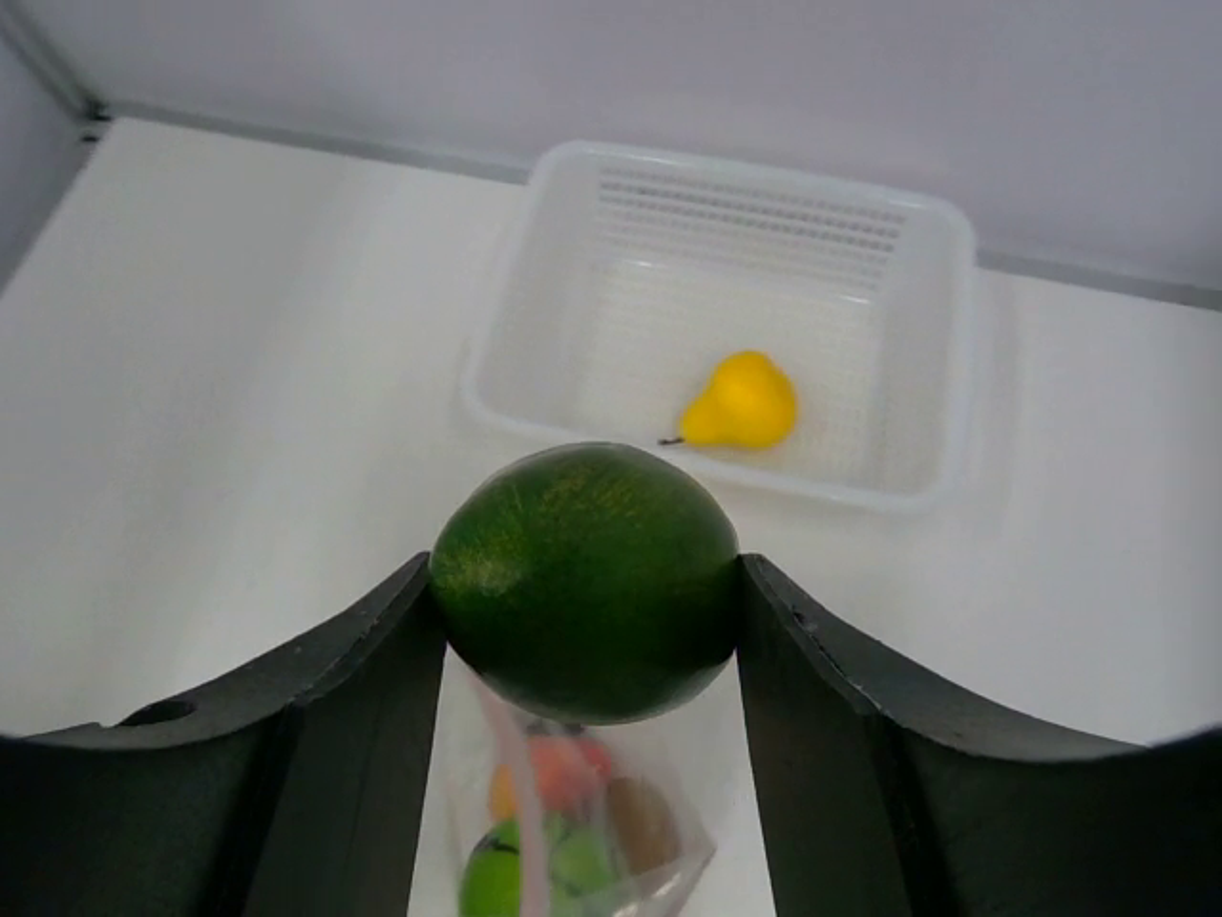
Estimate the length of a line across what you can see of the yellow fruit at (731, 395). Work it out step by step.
True size ≈ 6.8 cm
Edges: (729, 445), (733, 355)
Apparent size = √((733 - 729)² + (445 - 355)²) = 90 px
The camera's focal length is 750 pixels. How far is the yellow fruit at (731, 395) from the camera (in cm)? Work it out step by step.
Distance from the camera = focal length × true size / apparent size = 750 × 6.8 / 90 = 56.7 cm
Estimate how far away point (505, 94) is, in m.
0.656
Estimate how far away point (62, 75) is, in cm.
76.5
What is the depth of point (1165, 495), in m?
0.590
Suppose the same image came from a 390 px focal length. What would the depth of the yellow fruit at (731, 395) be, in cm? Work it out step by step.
Distance from the camera = focal length × true size / apparent size = 390 × 6.8 / 90 = 29.5 cm
